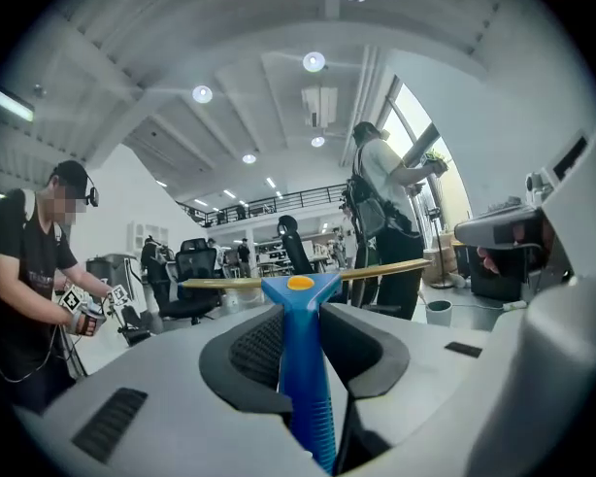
the depth at the point at (193, 142) in cm? A rough figure will do. Use a full sentence.
=> The point at (193, 142) sits 498 centimetres from the camera.
What's the camera depth reading for the point at (366, 134) in cm? A rough figure will do. Use a full sentence.
=> The distance between the camera and the point at (366, 134) comes out to 84 centimetres.
Would you say the point at (204, 251) is behind the point at (374, 163), depth-wise, from the camera's view? (Y/N)
=> Y
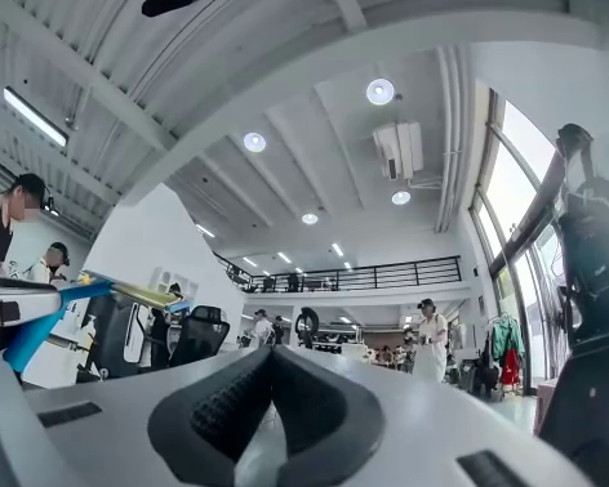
the depth at the point at (403, 199) in cm? A rough figure will do. Use a full sentence.
=> The point at (403, 199) sits 567 centimetres from the camera.
What's the camera depth reading for the point at (204, 309) in cm? A rough figure will do. Use a full sentence.
=> The distance between the camera and the point at (204, 309) comes out to 186 centimetres.
Would you say the point at (392, 142) is behind the point at (403, 201), depth-wise, from the camera's view? (Y/N)
=> N
